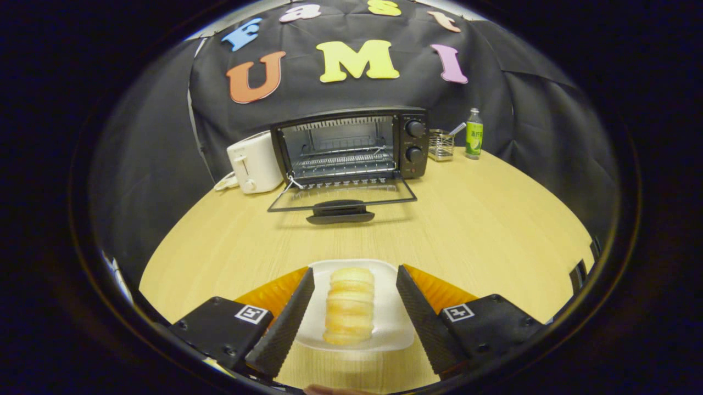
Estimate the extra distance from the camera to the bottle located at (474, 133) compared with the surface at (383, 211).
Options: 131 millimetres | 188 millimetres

131 millimetres

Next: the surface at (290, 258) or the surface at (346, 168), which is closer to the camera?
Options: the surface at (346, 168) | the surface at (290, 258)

the surface at (290, 258)

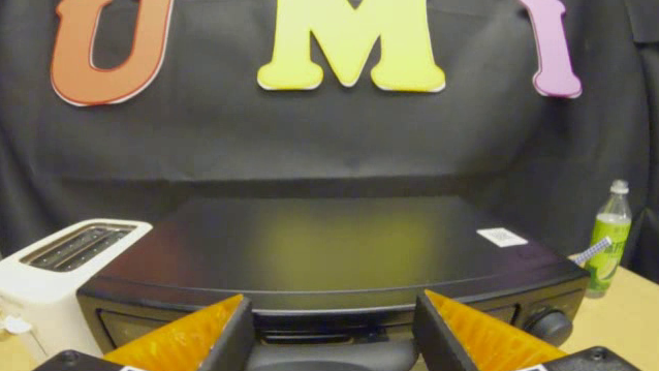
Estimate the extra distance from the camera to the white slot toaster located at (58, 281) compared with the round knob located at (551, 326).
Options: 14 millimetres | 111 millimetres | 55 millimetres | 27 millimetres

27 millimetres

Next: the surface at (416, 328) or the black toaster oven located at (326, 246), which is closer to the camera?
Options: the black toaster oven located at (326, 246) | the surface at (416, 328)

the surface at (416, 328)

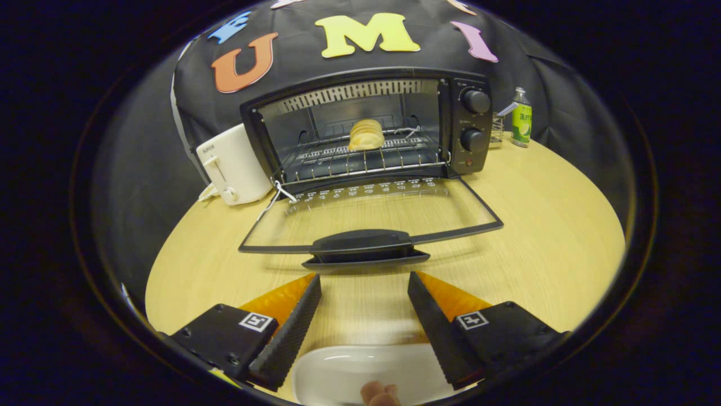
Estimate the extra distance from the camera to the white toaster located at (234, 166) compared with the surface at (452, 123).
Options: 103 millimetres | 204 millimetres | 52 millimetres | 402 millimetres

52 millimetres

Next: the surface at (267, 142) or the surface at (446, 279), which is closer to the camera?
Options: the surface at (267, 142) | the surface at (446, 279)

the surface at (446, 279)

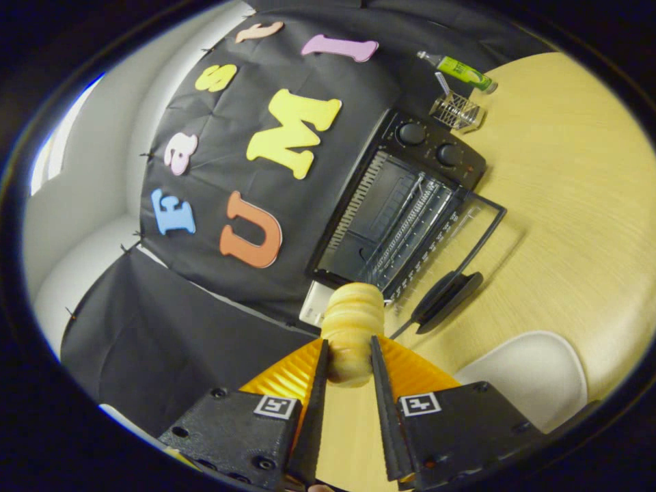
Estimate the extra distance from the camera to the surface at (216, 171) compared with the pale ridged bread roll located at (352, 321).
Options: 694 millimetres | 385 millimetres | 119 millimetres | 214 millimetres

694 millimetres

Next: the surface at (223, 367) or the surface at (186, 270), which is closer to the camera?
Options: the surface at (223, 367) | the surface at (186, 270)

the surface at (223, 367)

